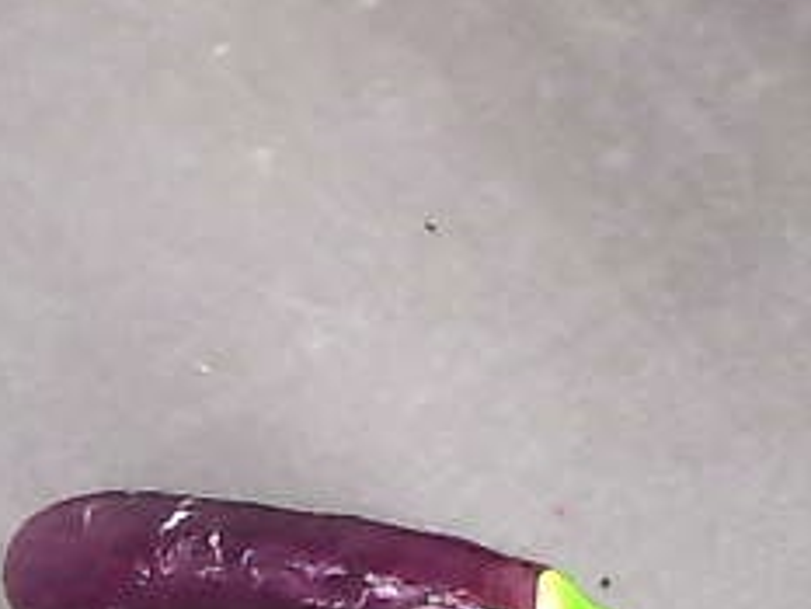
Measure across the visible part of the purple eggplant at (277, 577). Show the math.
Physical size: about 15.3 cm
Edge pixels: (5, 564), (586, 593)
Size in the image = sqrt((586 - 5)^2 + (593 - 564)^2) = 582 px
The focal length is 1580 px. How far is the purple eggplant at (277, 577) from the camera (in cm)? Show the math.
Distance from the camera = focal length * physical size / size in the image = 1580 * 15.3 / 582 = 41.5 cm
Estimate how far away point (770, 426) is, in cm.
44.4
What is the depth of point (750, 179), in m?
0.489
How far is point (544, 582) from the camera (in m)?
0.403
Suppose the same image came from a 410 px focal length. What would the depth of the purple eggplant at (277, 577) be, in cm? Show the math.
Distance from the camera = focal length * physical size / size in the image = 410 * 15.3 / 582 = 10.8 cm
